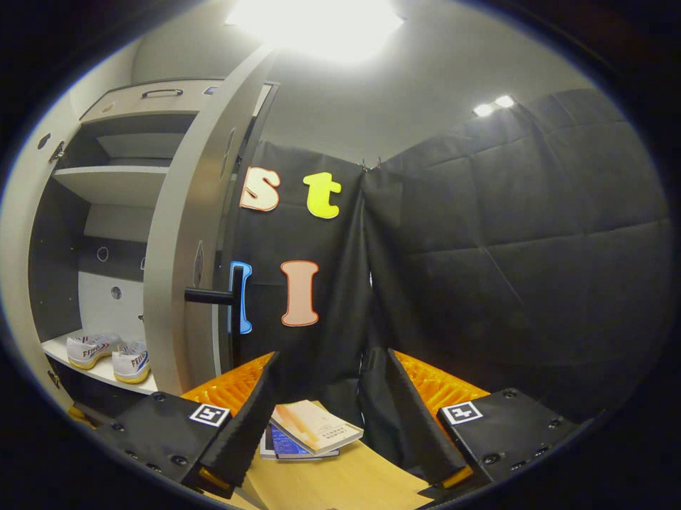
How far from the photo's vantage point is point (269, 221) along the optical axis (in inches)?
34.37

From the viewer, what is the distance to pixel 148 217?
0.45 meters

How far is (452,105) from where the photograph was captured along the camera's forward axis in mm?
1303

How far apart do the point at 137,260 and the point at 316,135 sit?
1059 millimetres

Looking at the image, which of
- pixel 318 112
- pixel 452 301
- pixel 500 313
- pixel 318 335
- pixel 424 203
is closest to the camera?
pixel 500 313

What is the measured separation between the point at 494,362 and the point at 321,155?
120.2 centimetres

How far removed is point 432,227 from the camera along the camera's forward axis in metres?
0.69

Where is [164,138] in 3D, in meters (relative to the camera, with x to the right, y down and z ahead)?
(-0.418, -0.325, 0.349)

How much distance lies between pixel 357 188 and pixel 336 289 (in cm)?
57.9

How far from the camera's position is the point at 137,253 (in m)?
0.43

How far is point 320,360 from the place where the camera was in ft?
2.84

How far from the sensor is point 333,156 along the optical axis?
3.631ft

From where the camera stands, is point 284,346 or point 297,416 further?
point 284,346

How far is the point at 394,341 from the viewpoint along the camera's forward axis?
790mm

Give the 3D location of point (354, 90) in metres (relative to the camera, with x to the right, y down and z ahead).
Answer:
(0.106, -1.260, 1.138)

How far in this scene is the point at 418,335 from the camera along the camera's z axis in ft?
2.28

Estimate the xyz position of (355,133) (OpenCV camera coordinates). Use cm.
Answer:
(9.1, -80.2, 114.2)

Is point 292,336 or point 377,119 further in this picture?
point 377,119

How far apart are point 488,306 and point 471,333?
10.2cm

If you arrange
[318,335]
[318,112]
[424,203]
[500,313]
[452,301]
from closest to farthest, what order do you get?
[500,313] → [452,301] → [424,203] → [318,335] → [318,112]

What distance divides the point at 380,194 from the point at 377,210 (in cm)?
8.7

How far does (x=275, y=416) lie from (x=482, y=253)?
2.542 ft

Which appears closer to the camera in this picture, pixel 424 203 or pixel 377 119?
pixel 424 203
